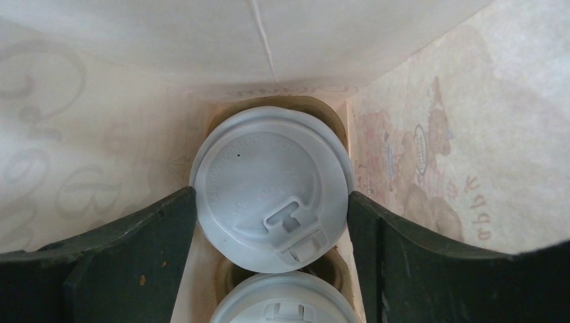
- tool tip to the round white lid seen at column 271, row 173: 1.8 cm.
